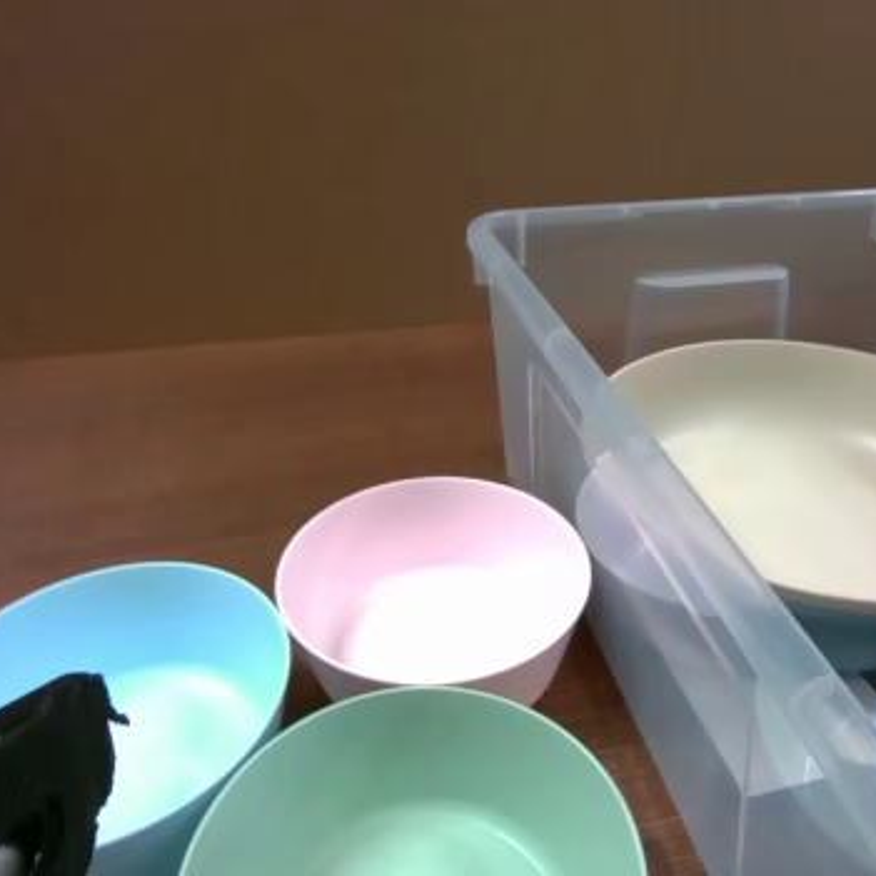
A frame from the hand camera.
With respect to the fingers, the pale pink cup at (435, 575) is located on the left.
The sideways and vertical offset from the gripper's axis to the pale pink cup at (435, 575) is 3.2 cm to the left and 14.4 cm down.
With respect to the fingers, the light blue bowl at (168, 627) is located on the left.
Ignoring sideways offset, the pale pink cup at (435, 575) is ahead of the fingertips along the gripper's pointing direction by 22.4 cm.
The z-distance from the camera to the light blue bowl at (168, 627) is 31.4 cm.
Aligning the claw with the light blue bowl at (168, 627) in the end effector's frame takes 13.1 cm to the left and 13.5 cm down.
